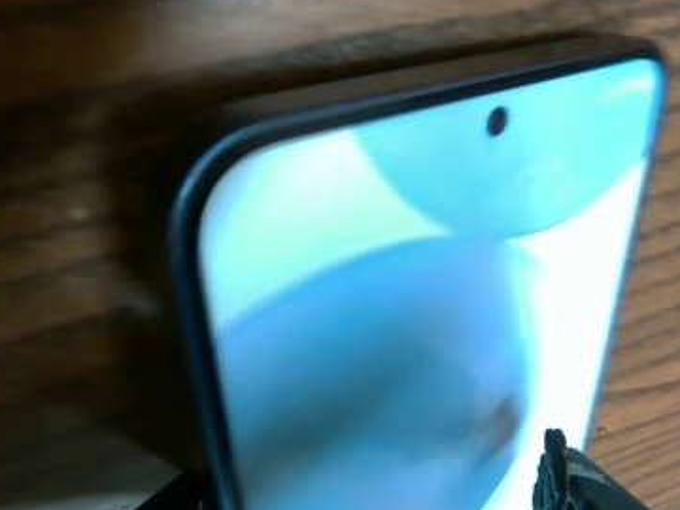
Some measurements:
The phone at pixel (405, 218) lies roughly 43 mm from the fingertips.
